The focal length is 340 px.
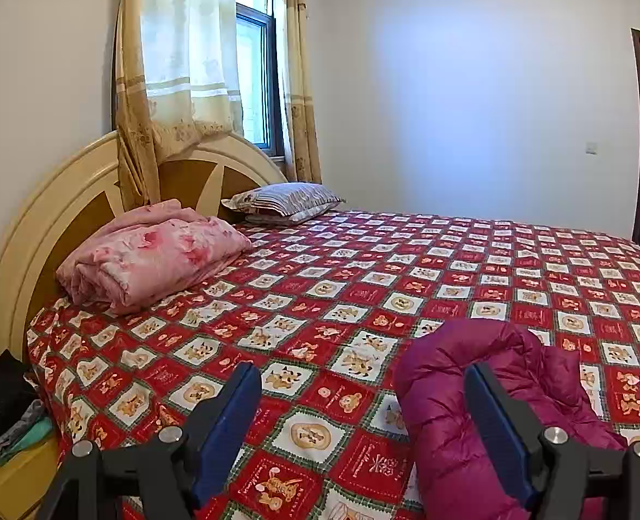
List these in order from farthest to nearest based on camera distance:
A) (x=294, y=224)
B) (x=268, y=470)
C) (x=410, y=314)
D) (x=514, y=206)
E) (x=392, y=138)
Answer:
(x=392, y=138), (x=514, y=206), (x=294, y=224), (x=410, y=314), (x=268, y=470)

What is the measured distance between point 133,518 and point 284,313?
534 mm

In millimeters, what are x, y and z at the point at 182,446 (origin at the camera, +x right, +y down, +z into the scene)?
(-42, 53, 81)

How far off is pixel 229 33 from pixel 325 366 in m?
1.767

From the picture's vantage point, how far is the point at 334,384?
0.486 m

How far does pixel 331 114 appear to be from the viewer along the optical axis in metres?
2.373

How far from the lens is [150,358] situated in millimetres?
563

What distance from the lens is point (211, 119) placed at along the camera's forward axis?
145.8 centimetres

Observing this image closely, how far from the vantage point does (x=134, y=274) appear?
73.4cm

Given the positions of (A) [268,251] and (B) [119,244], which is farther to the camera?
(A) [268,251]

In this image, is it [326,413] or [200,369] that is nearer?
[326,413]

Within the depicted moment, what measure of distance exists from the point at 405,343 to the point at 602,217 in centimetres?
201.4

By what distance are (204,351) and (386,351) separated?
336 millimetres

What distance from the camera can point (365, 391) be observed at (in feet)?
1.530

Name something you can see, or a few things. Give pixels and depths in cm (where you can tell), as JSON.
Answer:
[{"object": "headboard", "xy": [31, 240]}, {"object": "striped pillow", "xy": [284, 199], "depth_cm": 155.2}, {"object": "pink quilt", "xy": [151, 257], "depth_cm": 80.2}]

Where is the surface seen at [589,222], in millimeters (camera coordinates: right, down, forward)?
(1748, -276, 1657)

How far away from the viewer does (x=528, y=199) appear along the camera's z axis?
1850mm

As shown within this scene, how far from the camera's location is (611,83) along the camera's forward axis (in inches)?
51.63
